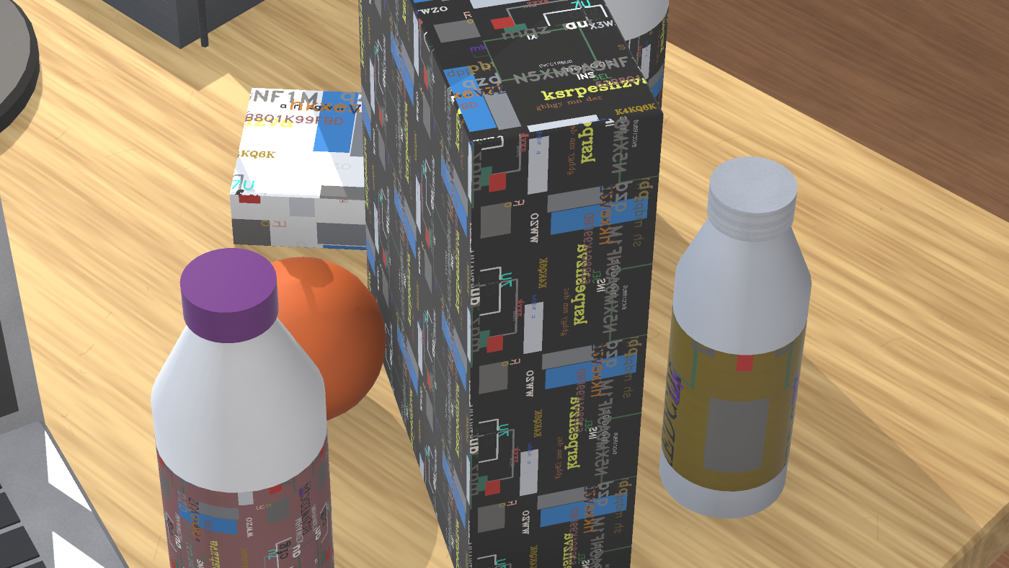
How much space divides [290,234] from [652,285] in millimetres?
152

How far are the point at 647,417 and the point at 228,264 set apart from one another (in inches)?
9.45

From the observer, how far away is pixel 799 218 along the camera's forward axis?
3.390 ft

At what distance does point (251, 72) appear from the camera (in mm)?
1104

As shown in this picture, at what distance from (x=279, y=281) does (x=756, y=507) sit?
0.647 ft

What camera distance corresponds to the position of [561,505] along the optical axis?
0.846 metres

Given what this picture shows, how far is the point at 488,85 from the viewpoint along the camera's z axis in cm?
74.6

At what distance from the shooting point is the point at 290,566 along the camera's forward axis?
0.810 m

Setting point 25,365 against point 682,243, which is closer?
point 25,365

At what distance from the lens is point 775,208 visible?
2.684 ft

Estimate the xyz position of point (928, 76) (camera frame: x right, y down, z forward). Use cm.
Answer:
(44.3, -21.6, 253.2)

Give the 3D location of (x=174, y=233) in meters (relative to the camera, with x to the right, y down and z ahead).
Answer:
(-0.139, -0.021, 1.021)

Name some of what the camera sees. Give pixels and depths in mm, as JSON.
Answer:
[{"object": "bottle", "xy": [736, 345], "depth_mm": 846}]

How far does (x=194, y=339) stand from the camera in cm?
76.1

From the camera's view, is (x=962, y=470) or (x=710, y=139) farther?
(x=710, y=139)

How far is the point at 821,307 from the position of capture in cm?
99.2

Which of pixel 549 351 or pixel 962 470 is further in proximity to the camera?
pixel 962 470

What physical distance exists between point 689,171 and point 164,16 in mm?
253
